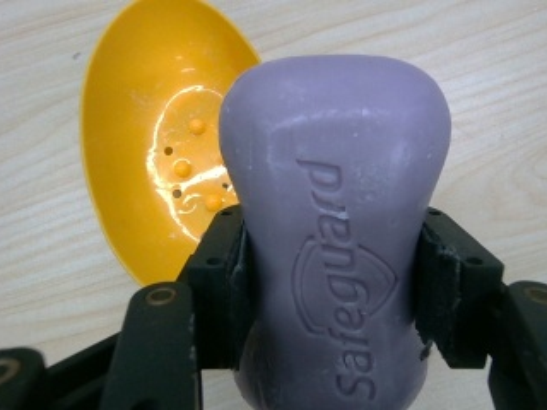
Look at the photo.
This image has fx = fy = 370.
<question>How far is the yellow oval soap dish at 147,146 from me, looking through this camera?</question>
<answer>The depth is 17.1 centimetres.</answer>
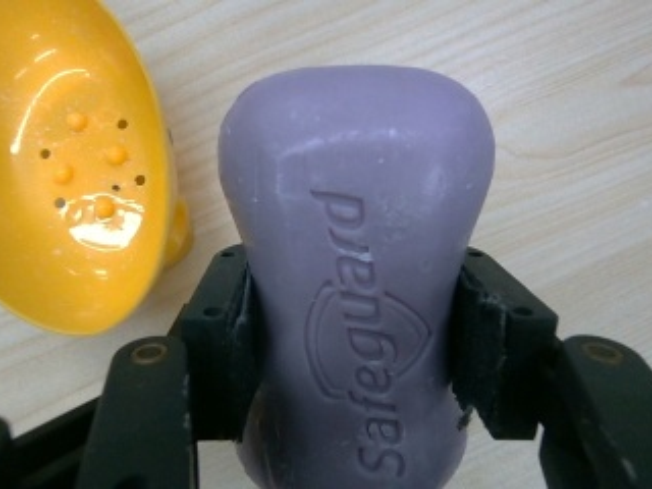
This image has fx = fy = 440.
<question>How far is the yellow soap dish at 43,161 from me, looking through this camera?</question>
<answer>The depth is 16.6 centimetres.</answer>
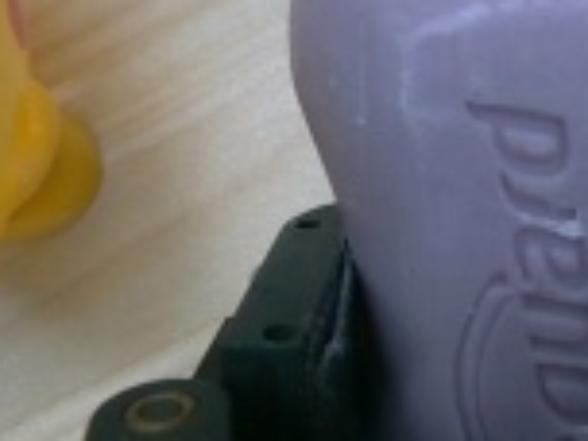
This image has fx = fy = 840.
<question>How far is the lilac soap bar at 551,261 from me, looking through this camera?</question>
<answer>The depth is 7.3 centimetres.</answer>
